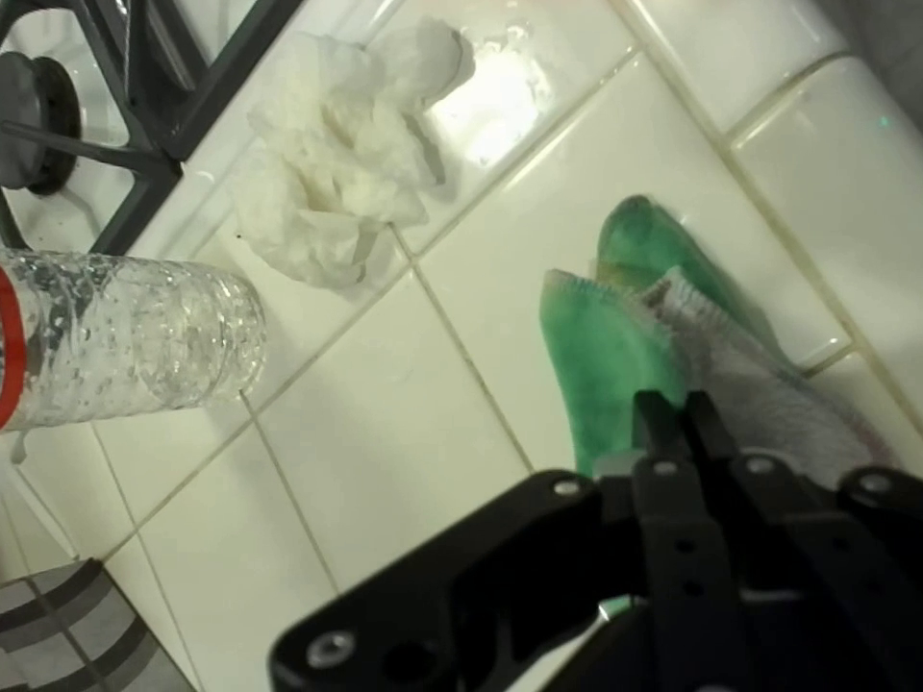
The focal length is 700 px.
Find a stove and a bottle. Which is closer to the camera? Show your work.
Stove: at (12, 120), depth ≈ 42.7 cm
Bottle: at (123, 335), depth ≈ 25.7 cm
Compare the depths: 25.7 < 42.7
Closer: bottle
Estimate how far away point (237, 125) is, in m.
0.331
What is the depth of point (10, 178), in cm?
43.8
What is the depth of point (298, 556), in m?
0.311
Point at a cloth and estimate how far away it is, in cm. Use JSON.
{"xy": [604, 356], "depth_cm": 18.9}
